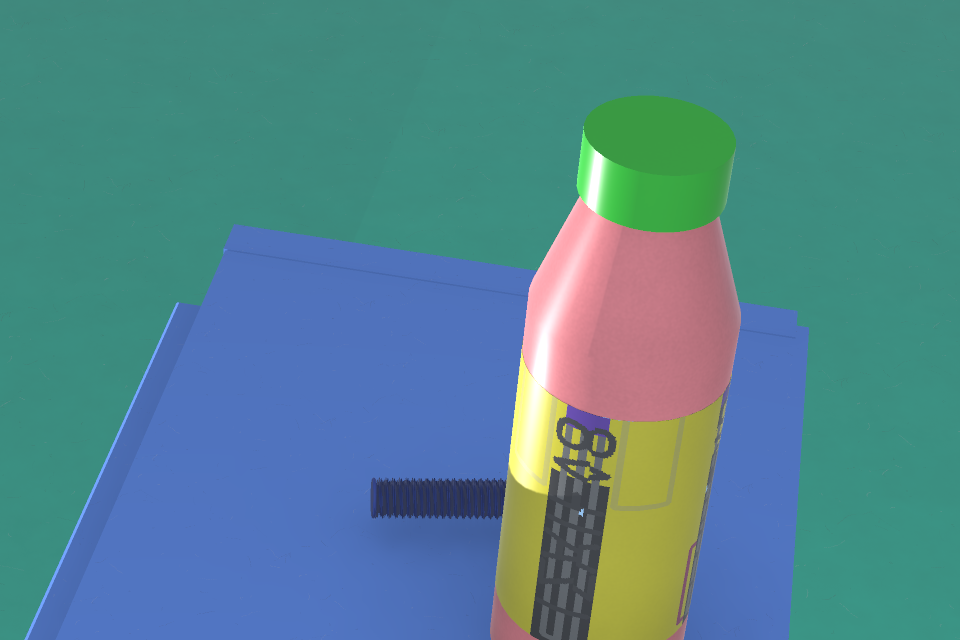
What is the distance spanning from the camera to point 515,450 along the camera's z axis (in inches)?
19.85

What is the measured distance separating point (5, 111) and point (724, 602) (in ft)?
8.950

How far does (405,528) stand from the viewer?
568 mm

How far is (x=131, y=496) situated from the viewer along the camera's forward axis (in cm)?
56.9

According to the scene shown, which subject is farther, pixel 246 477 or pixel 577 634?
pixel 246 477

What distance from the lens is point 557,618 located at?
51.2cm

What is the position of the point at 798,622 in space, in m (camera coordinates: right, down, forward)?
(0.333, 0.316, 2.482)

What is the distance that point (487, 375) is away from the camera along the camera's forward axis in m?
0.620

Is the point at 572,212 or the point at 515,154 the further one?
the point at 515,154

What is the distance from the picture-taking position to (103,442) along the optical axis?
2627mm

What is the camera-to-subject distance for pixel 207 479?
0.577 meters

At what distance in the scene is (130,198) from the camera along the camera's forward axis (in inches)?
119.17

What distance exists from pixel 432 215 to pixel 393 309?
2.416m

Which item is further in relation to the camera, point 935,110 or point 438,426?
point 935,110

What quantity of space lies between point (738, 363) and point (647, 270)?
17.4 centimetres

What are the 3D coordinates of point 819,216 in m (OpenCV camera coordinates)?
(0.447, -0.136, 3.127)

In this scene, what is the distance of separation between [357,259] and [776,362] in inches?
4.67
